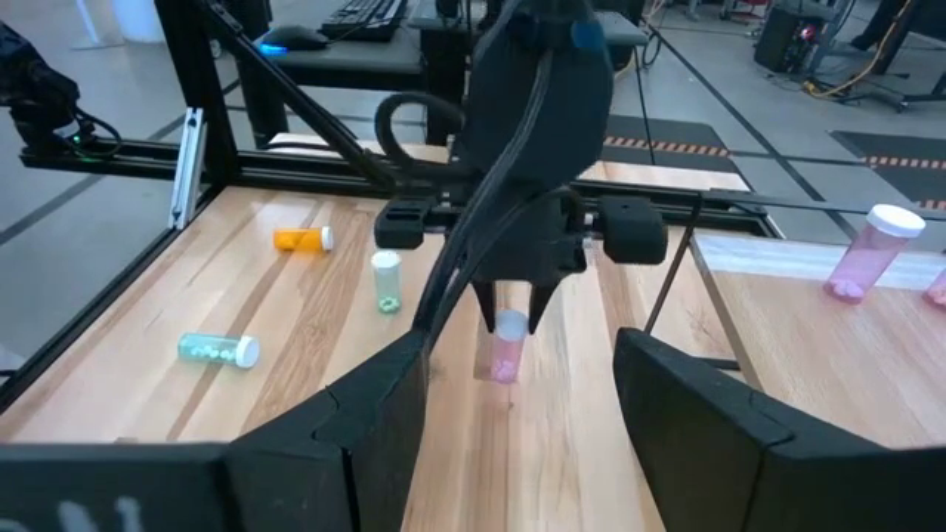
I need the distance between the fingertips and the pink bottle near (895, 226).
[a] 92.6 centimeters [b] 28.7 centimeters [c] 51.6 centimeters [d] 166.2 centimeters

[b]

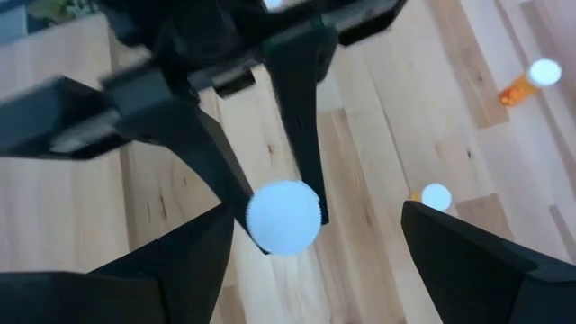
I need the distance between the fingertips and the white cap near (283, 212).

1.4 centimeters

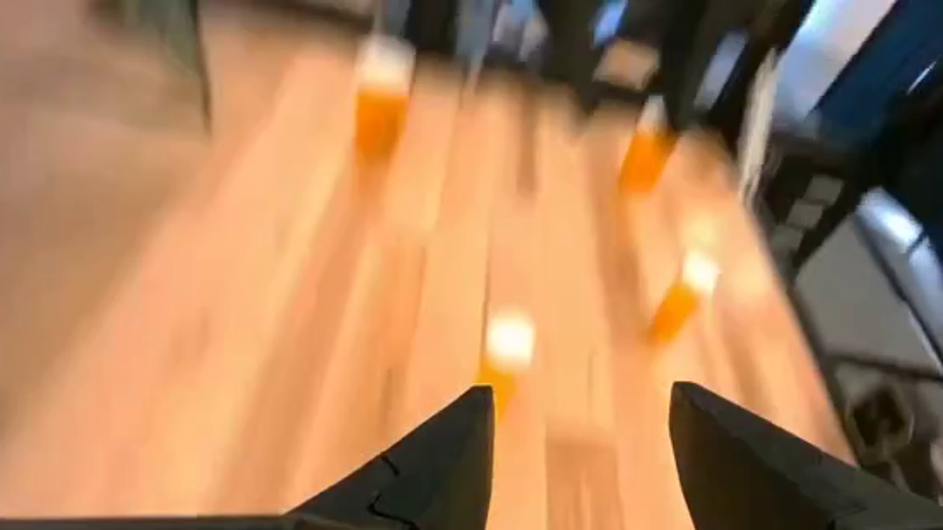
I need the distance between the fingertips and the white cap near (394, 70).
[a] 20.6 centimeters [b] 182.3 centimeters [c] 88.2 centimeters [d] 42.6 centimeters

[d]

